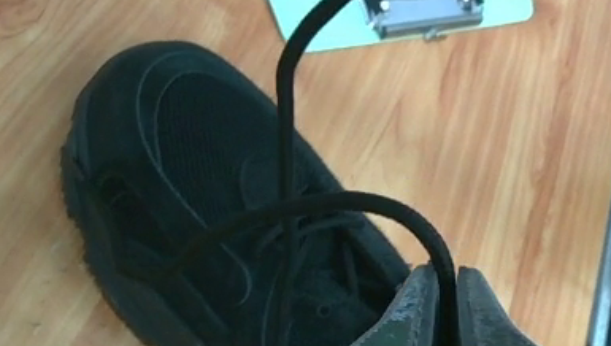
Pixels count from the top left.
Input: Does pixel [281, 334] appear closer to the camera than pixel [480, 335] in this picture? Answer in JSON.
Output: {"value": false}
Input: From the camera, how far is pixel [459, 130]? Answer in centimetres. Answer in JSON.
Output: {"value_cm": 42}
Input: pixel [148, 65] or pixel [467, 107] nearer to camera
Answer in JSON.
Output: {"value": "pixel [148, 65]"}
